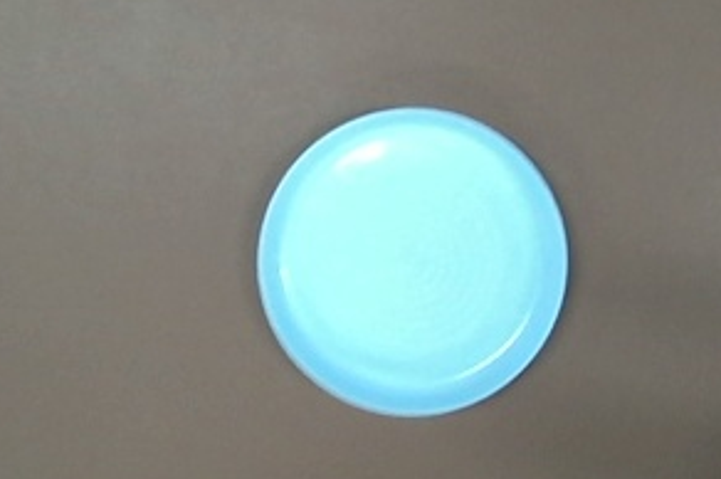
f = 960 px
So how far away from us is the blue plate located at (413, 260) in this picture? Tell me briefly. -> The z-distance from the camera to the blue plate located at (413, 260) is 58.9 cm.
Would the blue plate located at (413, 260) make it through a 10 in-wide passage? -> Yes.
